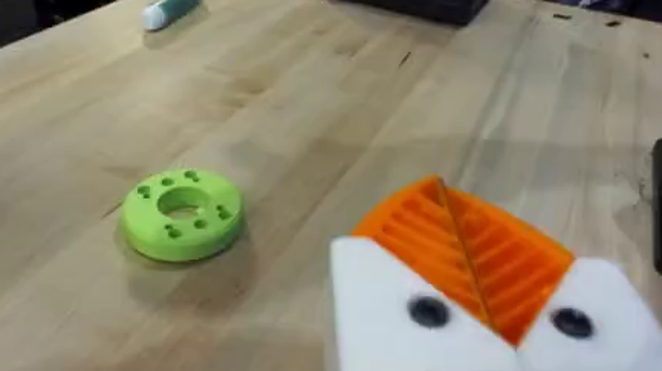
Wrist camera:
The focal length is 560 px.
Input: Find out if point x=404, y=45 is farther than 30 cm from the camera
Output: Yep
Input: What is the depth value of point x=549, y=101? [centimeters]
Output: 61.9 cm
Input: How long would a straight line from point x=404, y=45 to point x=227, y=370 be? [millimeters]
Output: 517 mm
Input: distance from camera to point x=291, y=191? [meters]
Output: 0.458 m
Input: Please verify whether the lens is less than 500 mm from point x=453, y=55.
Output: Nope
